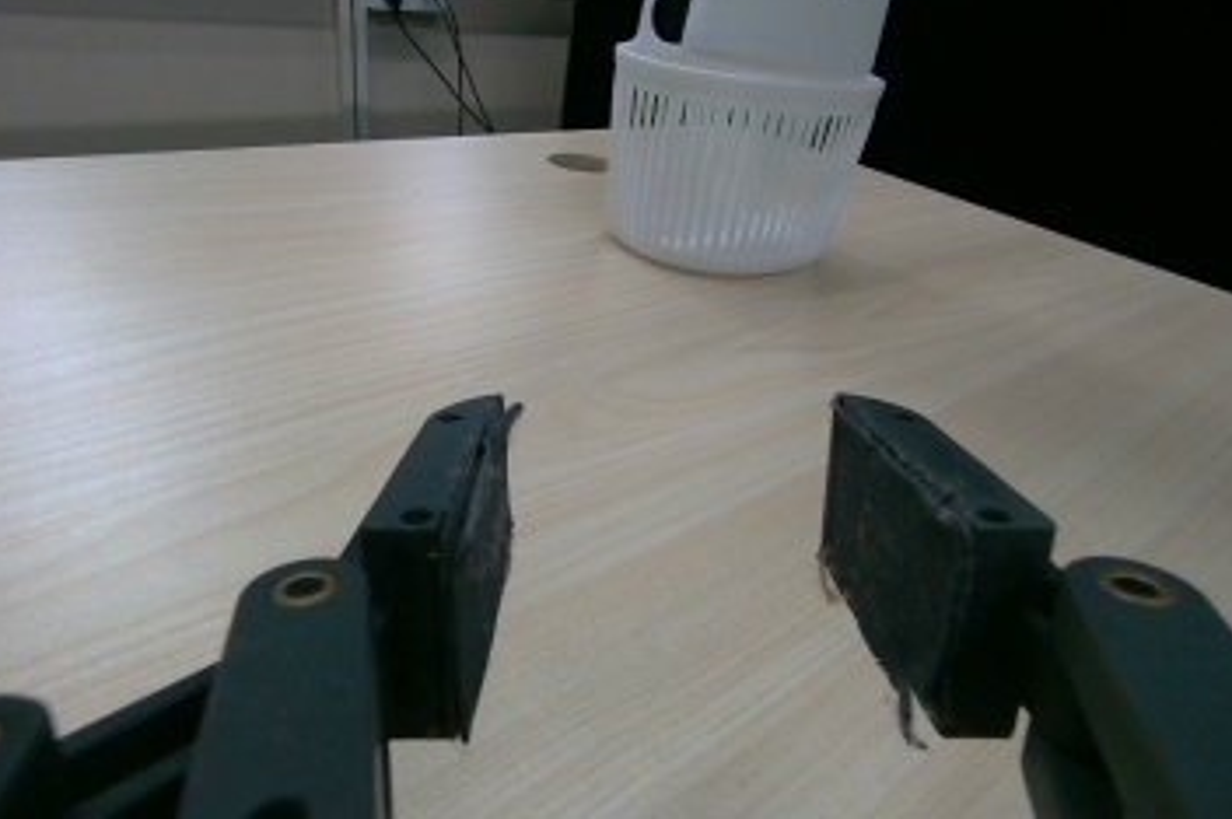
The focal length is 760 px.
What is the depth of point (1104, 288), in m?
0.451
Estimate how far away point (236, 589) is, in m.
0.179
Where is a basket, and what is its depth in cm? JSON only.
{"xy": [736, 173], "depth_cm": 35.1}
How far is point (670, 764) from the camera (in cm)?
15.5
